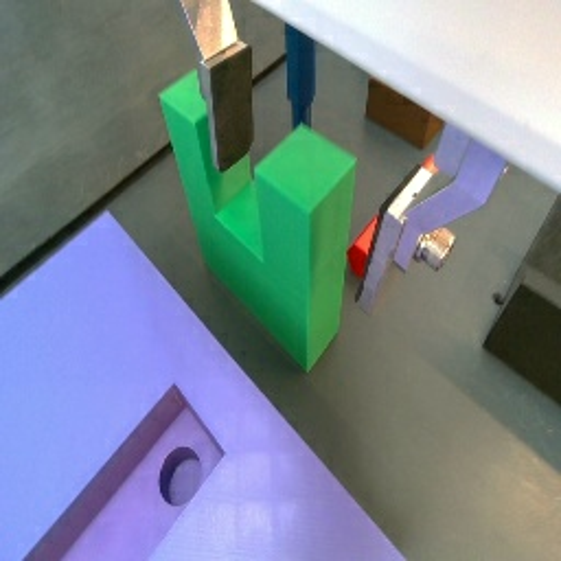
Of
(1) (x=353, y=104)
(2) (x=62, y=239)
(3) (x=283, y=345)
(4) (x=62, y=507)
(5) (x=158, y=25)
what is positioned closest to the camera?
(4) (x=62, y=507)

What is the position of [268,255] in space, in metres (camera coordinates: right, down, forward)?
(-0.003, -0.010, 0.169)

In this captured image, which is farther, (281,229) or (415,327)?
(415,327)

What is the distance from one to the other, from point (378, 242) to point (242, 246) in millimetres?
89

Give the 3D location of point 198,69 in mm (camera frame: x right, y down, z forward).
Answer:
(-34, -71, 152)

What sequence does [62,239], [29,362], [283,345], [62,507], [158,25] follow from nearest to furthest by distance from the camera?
[62,507]
[29,362]
[283,345]
[62,239]
[158,25]

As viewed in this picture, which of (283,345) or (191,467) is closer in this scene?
(191,467)

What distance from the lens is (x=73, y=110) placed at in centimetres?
27.0

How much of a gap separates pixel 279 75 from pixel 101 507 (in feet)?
1.093

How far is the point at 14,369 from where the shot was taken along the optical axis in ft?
0.518

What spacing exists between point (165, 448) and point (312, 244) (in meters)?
0.096

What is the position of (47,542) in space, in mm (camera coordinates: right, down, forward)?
(-86, 74, 128)

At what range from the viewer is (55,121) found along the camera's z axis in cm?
26.4

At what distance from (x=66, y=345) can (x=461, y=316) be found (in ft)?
0.735

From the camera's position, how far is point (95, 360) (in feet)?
0.517

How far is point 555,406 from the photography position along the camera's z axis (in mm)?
186

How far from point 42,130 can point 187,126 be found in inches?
6.55

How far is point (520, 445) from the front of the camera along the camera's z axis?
178 millimetres

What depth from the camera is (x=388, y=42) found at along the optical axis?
0.070m

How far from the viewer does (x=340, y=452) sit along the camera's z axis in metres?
0.183

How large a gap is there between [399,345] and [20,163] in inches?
11.23

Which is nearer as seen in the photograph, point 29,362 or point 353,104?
point 29,362

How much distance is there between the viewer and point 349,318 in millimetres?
221
